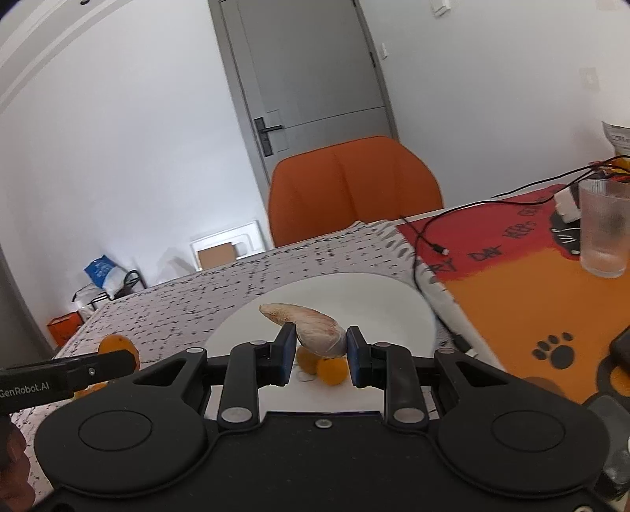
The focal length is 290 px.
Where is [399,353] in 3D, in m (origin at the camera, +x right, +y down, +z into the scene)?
(0.025, 0.031, 0.091)

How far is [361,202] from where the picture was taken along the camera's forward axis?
32.30 inches

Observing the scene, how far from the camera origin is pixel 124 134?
1.45 meters

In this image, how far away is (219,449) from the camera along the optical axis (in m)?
0.04

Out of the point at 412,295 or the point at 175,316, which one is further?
the point at 175,316

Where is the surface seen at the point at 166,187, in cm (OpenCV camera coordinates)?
(-98.9, -45.9, 162.5)

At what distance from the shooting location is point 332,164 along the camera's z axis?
2.666ft

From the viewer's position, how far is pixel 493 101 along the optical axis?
0.71 m

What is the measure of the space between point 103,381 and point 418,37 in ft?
4.65

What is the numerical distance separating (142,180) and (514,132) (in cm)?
196.1

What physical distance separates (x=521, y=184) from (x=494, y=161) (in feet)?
0.48

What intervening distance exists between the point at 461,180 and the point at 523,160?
0.43 m

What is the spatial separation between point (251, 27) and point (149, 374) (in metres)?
1.92

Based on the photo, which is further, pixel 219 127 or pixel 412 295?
pixel 219 127

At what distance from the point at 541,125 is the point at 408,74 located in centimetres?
86.9

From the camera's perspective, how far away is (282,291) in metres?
0.32

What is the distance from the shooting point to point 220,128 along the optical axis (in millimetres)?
1537

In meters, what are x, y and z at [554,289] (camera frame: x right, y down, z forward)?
(0.252, 0.032, 0.248)

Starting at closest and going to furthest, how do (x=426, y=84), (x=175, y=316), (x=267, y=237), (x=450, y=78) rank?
(x=175, y=316)
(x=450, y=78)
(x=426, y=84)
(x=267, y=237)

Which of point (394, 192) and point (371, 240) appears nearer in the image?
point (371, 240)

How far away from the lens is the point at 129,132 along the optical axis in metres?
1.45

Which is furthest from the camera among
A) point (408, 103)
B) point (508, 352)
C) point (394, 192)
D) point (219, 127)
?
point (219, 127)

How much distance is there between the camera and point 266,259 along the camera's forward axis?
1.725 feet
